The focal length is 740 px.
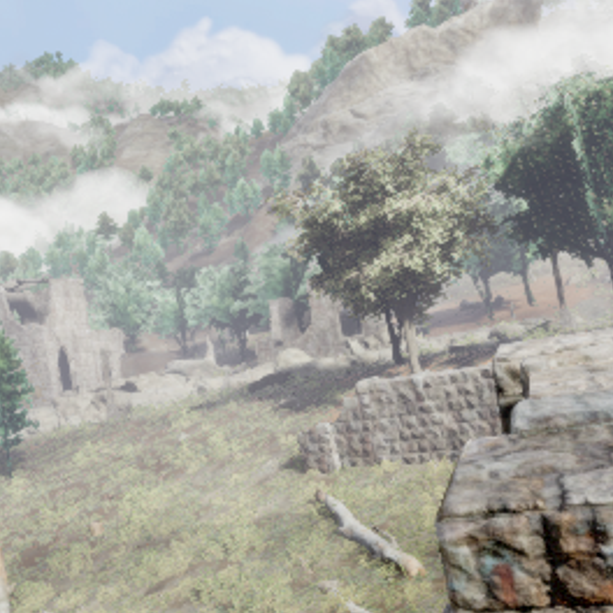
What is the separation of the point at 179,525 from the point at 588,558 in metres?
23.3

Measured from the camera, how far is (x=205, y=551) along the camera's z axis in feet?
69.8

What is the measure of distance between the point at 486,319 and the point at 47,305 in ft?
130

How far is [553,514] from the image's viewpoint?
2.47 meters

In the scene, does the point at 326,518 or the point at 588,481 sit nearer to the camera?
the point at 588,481

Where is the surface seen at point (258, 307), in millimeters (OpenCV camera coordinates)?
(-5109, 429, 74980)

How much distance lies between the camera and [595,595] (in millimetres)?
2438

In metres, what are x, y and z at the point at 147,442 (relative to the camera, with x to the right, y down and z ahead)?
(-8.15, 7.00, 36.65)

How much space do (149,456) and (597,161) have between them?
76.7 ft

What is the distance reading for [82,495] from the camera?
30.7m

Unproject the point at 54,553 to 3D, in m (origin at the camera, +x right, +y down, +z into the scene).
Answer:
(-8.89, 8.75, 24.95)

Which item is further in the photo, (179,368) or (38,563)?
(179,368)

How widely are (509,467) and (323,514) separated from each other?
66.3 ft

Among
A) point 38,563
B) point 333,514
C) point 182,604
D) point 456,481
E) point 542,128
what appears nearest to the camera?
point 456,481

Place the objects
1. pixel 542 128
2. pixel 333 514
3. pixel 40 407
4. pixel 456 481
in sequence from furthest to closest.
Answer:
pixel 40 407
pixel 542 128
pixel 333 514
pixel 456 481

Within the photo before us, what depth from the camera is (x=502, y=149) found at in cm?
3424

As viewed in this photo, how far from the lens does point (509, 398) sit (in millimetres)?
7045

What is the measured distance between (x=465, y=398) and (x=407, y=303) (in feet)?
33.9

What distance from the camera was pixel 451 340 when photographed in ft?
171

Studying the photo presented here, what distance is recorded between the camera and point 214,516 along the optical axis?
80.5ft

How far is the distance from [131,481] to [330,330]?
2912cm

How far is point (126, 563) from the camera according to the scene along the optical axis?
839 inches

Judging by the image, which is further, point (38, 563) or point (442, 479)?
point (38, 563)
